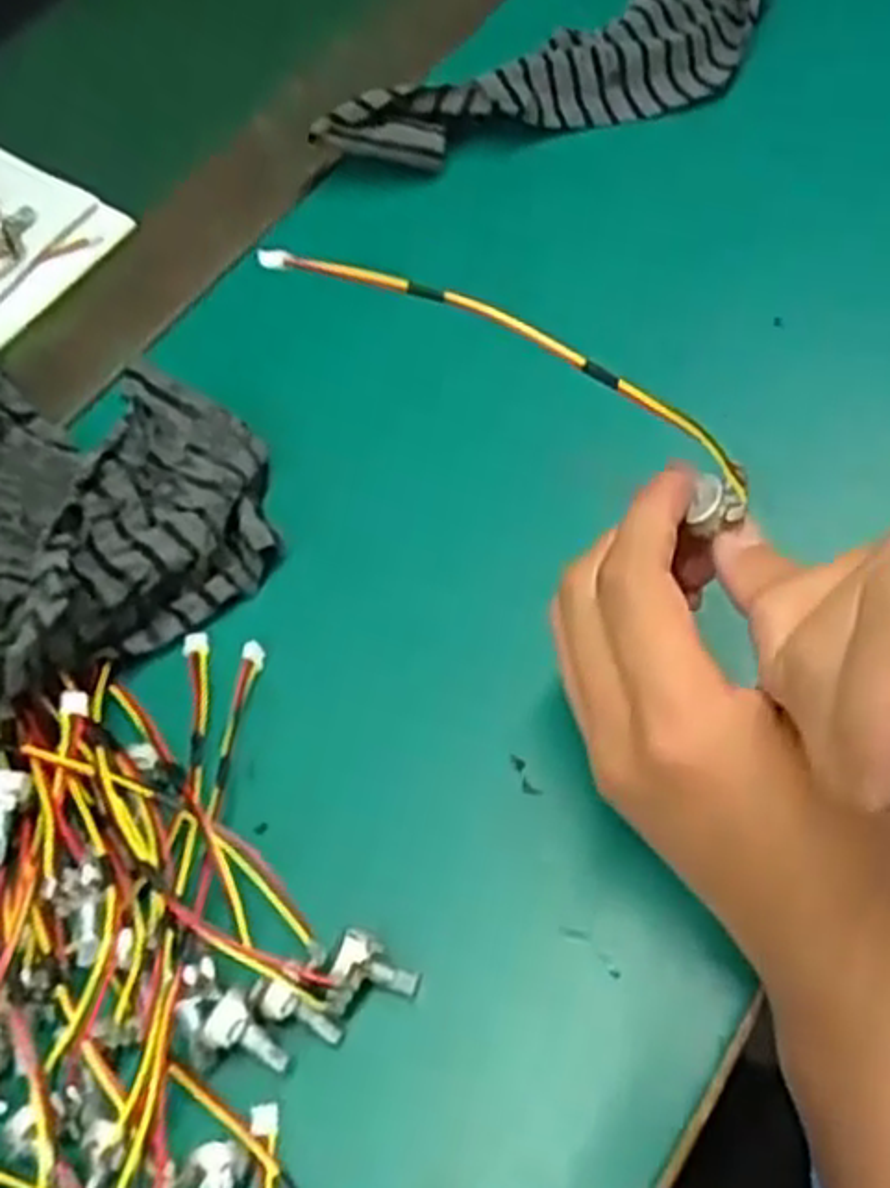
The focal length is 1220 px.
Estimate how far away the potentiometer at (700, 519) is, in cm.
32.1
